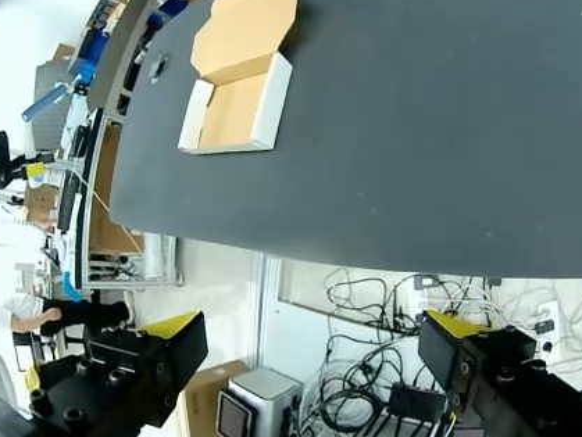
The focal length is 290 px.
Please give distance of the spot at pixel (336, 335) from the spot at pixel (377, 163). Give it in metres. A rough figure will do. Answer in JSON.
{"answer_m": 0.87}
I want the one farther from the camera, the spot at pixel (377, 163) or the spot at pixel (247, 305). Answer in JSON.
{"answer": "spot at pixel (247, 305)"}
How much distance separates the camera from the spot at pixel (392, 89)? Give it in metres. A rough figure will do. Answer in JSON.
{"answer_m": 0.31}
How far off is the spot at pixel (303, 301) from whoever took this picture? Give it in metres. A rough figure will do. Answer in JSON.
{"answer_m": 1.19}
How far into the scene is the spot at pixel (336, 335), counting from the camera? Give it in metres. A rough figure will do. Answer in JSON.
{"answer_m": 1.02}
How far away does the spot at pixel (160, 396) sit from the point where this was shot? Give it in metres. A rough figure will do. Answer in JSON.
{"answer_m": 0.07}
